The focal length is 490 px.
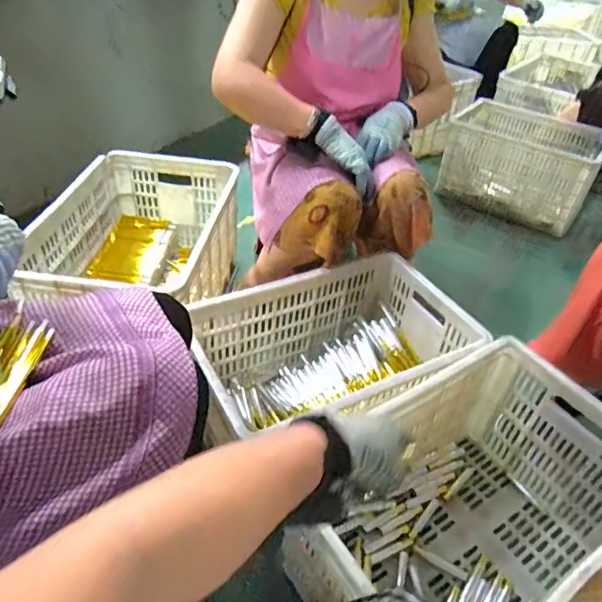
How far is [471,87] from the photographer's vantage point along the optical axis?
5.475ft

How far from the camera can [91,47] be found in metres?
1.486

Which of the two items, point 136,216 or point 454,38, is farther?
point 454,38

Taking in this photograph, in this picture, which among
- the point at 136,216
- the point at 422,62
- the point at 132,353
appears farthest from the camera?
the point at 136,216

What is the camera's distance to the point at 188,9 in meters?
1.566

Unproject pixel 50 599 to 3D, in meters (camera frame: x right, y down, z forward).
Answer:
(-0.117, 0.140, 0.229)

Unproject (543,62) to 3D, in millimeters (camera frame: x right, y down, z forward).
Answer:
(897, -881, 1846)

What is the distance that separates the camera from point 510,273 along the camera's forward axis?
5.070 ft

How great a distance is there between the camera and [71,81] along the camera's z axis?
1.518 m

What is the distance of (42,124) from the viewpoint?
61.30 inches

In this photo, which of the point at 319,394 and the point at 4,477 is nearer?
the point at 4,477

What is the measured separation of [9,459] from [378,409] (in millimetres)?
450

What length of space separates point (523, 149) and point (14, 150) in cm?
152.9

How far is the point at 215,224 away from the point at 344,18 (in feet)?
1.465

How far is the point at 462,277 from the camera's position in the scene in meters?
1.639

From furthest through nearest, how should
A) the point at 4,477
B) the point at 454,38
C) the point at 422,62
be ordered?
the point at 454,38 > the point at 422,62 > the point at 4,477

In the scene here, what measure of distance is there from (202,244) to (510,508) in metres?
0.707

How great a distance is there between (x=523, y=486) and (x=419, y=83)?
0.829 m

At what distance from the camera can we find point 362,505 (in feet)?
2.710

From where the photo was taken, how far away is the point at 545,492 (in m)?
0.834

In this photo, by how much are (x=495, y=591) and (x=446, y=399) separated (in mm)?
285

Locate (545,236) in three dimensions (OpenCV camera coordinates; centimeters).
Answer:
(71.9, -18.8, 146.6)
